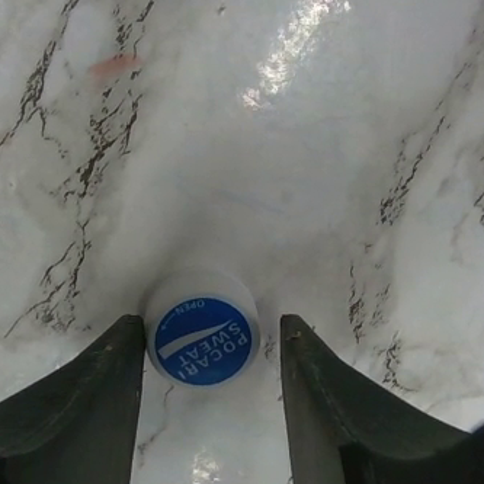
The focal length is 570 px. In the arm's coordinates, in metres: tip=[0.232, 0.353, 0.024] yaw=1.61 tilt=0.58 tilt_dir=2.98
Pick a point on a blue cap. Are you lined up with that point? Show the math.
Blue cap: at (205, 345)
Spot straight below the gripper: (210, 328)
Error right in the image ≈ -0.002 m
Error up in the image ≈ -0.001 m
Image right, in the arm's axes = (cos(yaw), sin(yaw)) = (cos(1.61), sin(1.61)) = (-0.039, 0.999)
Image up, in the arm's axes = (-sin(yaw), cos(yaw)) = (-0.999, -0.039)
Move = error right × image right + error up × image up = -0.002 × (-0.039, 0.999) + (-0.001) × (-0.999, -0.039) = (0.001, -0.002) m
Goal = tip + move = (0.232, 0.353) + (0.001, -0.002) = (0.233, 0.351) m
Length of the move = √(0.001² + (-0.002)²) = 0.002 m
Lined up (within 0.02 m)? 0.002 < 0.02, so yes
